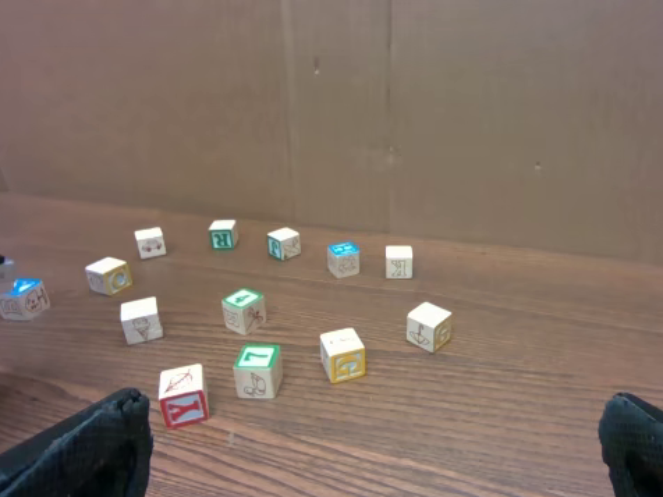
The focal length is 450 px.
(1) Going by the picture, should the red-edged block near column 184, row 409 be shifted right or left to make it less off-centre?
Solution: right
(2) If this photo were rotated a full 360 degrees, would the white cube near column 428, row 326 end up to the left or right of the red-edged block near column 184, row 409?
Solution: right
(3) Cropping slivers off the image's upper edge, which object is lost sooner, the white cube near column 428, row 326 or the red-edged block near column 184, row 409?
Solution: the white cube
